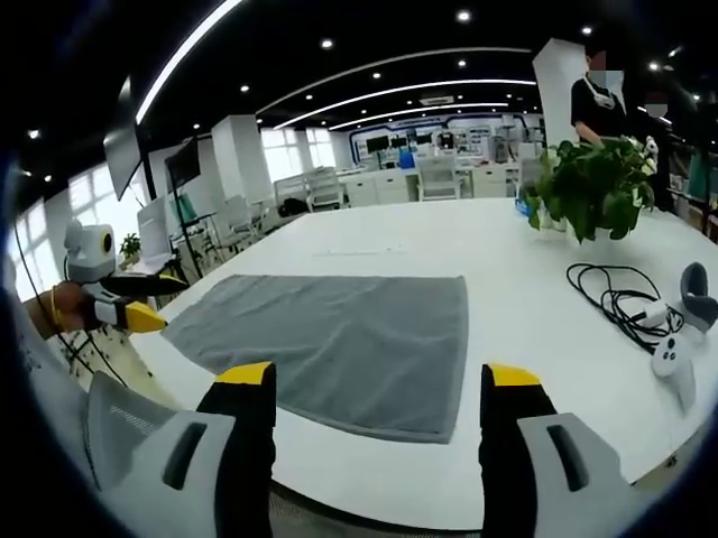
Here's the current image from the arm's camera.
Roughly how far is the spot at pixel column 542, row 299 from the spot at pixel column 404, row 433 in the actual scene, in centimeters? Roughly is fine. 32 centimeters
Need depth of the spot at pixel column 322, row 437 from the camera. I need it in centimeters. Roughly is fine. 21 centimeters
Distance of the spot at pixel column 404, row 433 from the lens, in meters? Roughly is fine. 0.21 meters
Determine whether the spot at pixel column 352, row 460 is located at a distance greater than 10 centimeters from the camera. yes
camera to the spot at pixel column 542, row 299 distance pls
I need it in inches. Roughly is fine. 13 inches
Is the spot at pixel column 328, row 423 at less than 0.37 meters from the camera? yes
